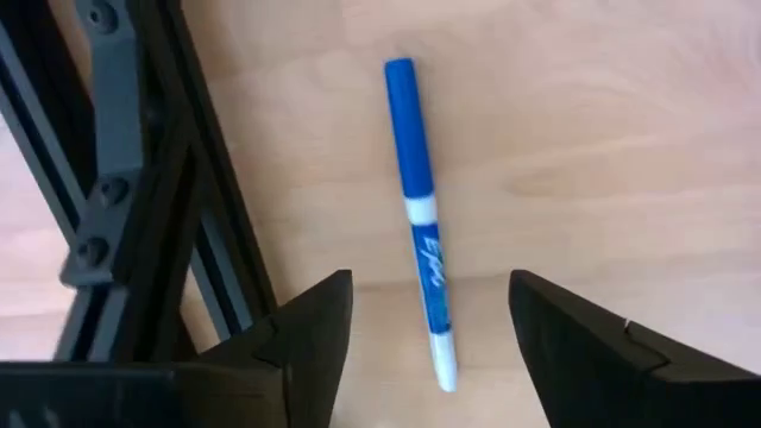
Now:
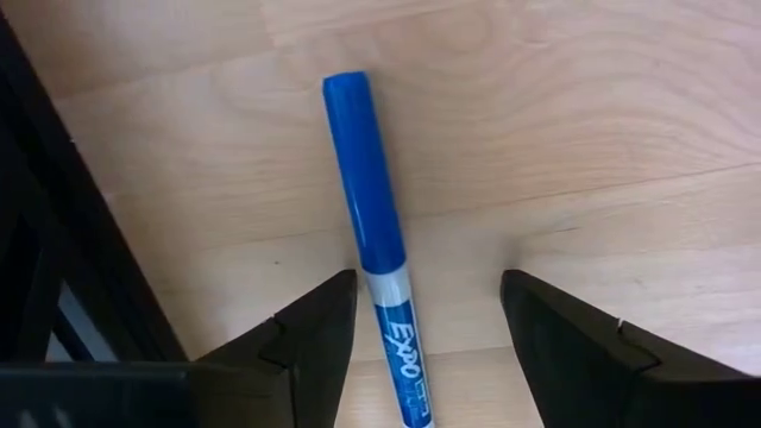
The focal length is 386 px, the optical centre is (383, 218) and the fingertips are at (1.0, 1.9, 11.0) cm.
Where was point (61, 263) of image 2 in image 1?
[204, 192]
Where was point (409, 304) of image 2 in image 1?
[437, 228]
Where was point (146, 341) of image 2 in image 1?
[248, 260]
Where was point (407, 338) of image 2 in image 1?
[436, 252]
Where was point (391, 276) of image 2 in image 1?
[425, 205]
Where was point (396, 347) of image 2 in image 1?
[427, 259]
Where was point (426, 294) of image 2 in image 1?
[451, 229]
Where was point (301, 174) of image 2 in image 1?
[365, 133]
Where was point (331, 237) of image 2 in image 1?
[383, 180]
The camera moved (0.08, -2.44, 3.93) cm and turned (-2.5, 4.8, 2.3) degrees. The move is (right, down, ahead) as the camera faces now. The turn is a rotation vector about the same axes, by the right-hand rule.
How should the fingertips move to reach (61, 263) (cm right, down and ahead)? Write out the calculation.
Same point in image 1: (204, 192)
Lens distortion: small
With the camera's turn undone = (204, 192) rotated by (2.5, -4.8, -2.3) degrees = (161, 182)
Parallax in x = 161 − 61 = 100 px
Pixels from centre = 161 − 383 = -222 px
Depth = (focal length × move right − pixels from centre × move ahead) ÷ parallax = (386 × 0.08 − (-222) × 3.93) ÷ 100 = (30.88 − (-872.46)) ÷ 100 = 903.34 ÷ 100 = 9.0 cm
Right of the camera ≈ -7.7 cm
Down from the camera ≈ 1.1 cm
Offset = (right, down, depth) − fingertips = (-7.7, 1.1, 9.0) − (1.0, 1.9, 11.0) = (-8.7, -0.8, -2.0) cm
If I closed now, would that point be between the fingertips? no
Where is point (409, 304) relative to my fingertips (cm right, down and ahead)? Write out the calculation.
Same point in image 1: (437, 228)
Lens distortion: small
With the camera's turn undone = (437, 228) rotated by (2.5, -4.8, -2.3) degrees = (404, 210)
Parallax in y = 210 − 304 = -94 px
Pixels from centre = 210 − 218 = -8 px
Depth = (focal length × move down − pixels from centre × move ahead) ÷ parallax = (386 × (-2.44) − (-8) × 3.93) ÷ (-94) = (-941.84 − (-31.44)) ÷ (-94) = -910.4 ÷ (-94) = 9.7 cm
Right of the camera = (x − centre x) × depth ÷ focal length = (409 − 383) × 9.7 ÷ 386 = 0.7 cm
Down from the camera = (y − centre y) × depth ÷ focal length = (304 − 218) × 9.7 ÷ 386 = 2.2 cm
Offset = (right, down, depth) − fingertips = (0.7, 2.2, 9.7) − (1.0, 1.9, 11.0) = (-0.3, 0.3, -1.3) cm
If I closed now, would that point be between the fingertips? yes
